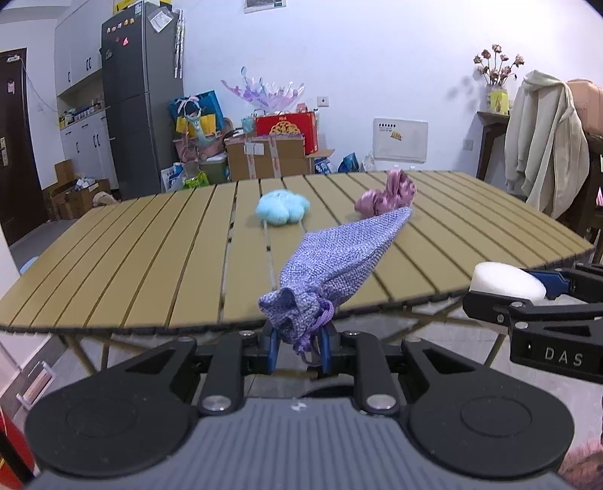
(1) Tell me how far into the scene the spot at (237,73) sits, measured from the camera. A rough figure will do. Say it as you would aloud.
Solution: One thousand nine hundred ninety-two millimetres
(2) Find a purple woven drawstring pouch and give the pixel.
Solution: (339,260)
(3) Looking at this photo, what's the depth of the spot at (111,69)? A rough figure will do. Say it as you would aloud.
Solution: One thousand five hundred seventy-two millimetres
